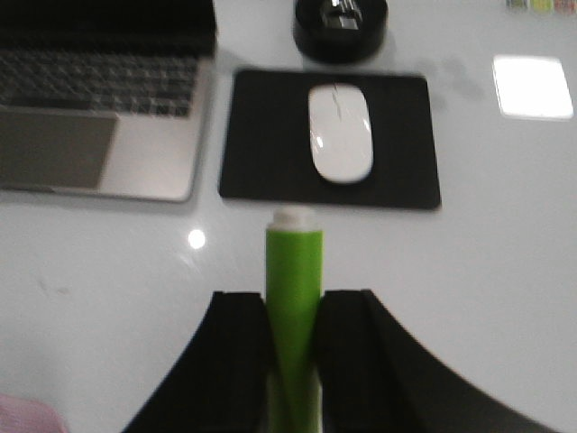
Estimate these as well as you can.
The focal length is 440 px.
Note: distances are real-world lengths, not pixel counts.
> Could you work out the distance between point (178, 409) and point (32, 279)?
36.9cm
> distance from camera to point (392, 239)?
39.7cm
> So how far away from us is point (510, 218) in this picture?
40.5cm
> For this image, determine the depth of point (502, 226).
40.1cm
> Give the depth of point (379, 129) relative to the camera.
45.9cm
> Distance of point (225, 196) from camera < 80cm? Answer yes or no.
Yes
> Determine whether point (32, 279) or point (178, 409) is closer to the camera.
Point (178, 409)
